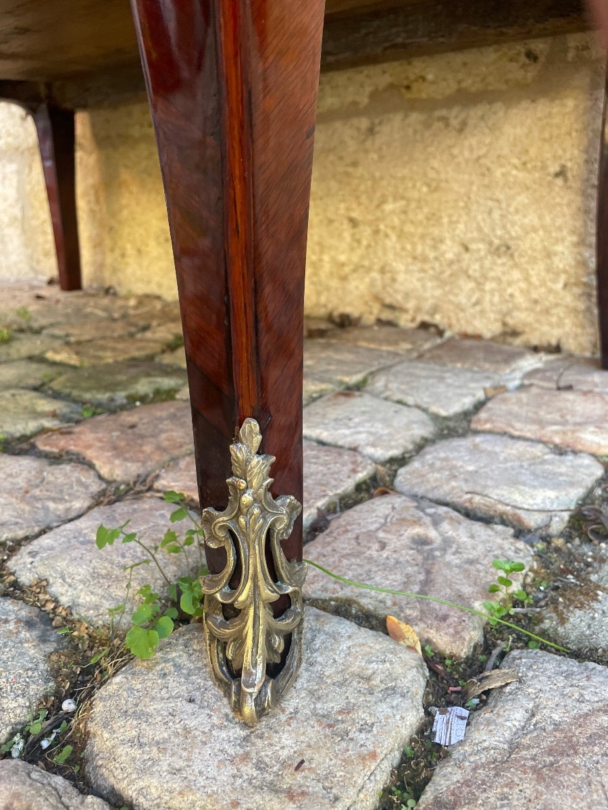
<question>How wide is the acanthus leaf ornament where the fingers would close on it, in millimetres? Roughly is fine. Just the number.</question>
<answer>32</answer>
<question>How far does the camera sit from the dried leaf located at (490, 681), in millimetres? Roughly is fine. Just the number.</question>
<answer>335</answer>
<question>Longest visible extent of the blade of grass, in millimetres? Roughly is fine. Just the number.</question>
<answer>105</answer>
